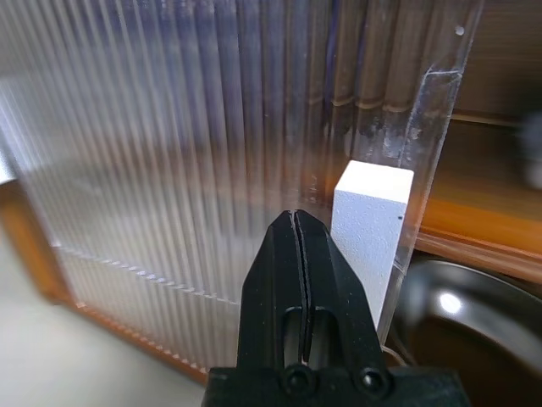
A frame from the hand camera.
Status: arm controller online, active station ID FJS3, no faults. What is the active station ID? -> FJS3
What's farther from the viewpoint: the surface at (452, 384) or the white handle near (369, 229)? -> white handle near (369, 229)
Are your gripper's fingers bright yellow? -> No, they are black.
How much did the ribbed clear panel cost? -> Can't tell from the photo.
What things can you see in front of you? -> A ribbed clear panel, a white block, a shiny metal bowl, orange-brown wood and black gripper fingers.
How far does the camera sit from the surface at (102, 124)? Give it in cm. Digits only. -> 24.0
